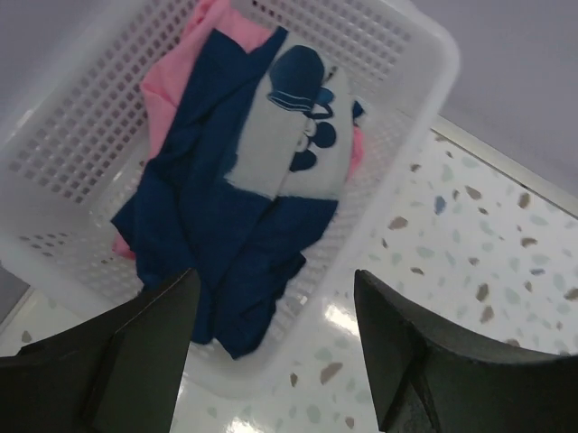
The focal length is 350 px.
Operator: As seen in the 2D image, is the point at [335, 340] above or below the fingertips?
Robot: below
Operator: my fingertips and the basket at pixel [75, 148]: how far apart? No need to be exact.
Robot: 0.25 meters
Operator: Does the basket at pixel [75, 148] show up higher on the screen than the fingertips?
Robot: yes
